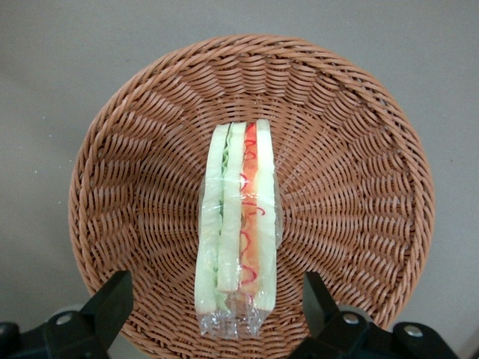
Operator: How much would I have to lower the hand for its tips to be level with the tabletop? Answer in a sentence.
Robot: I'd estimate 0.126 m.
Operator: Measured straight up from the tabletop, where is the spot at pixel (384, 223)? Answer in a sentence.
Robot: It's 0.033 m up.
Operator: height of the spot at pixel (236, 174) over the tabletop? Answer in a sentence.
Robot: Its height is 0.072 m.
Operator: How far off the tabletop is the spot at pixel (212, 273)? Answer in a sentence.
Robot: It's 0.121 m up.
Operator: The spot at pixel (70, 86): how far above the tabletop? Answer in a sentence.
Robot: Its height is 0.000 m.
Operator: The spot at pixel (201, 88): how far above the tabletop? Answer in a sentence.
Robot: It's 0.027 m up.
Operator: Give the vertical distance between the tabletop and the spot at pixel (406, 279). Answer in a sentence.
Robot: Its height is 0.062 m.
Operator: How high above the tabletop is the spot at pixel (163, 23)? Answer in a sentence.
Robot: Its height is 0.000 m.
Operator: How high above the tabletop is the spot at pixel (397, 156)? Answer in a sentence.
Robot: Its height is 0.053 m.
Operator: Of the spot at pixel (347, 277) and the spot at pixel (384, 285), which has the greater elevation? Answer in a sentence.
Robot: It's the spot at pixel (384, 285).
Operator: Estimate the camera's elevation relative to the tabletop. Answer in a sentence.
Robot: It's 0.279 m up.
